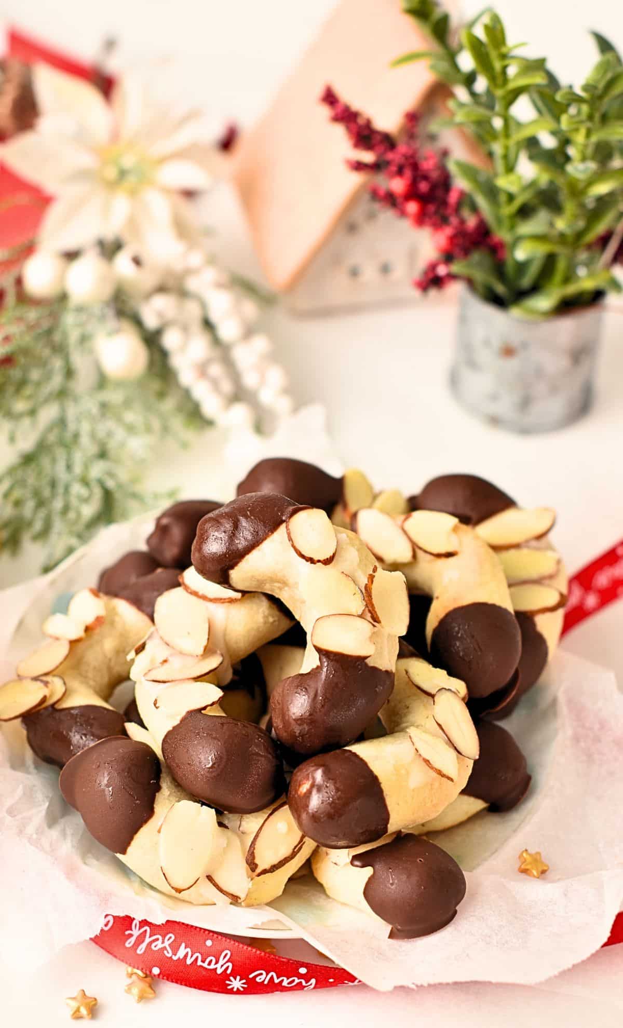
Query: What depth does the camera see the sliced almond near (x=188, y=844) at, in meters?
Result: I'd estimate 0.38 m.
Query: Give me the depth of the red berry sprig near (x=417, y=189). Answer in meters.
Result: The camera is 0.56 m from the red berry sprig near (x=417, y=189).
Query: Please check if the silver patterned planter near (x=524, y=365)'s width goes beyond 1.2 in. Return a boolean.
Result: true
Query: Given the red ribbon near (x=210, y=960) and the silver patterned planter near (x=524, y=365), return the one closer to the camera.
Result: The red ribbon is in front.
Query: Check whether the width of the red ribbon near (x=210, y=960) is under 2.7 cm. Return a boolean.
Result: true
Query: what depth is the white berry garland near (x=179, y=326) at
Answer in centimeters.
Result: 60 cm or so.
